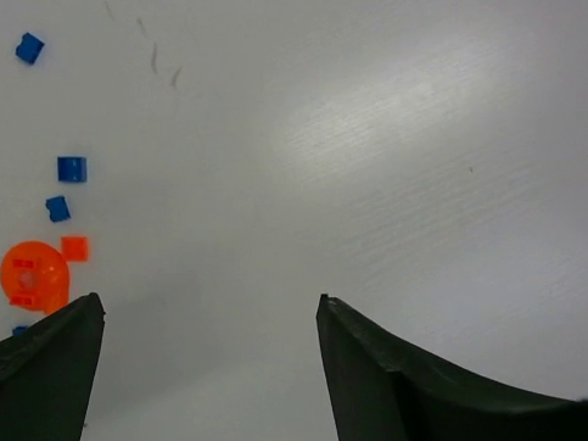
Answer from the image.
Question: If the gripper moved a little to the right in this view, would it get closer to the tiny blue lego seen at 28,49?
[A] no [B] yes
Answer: [A]

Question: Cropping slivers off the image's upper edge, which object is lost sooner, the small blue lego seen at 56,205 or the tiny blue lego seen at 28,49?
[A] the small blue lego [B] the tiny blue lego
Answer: [B]

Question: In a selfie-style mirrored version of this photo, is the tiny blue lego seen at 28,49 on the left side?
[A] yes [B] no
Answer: [B]

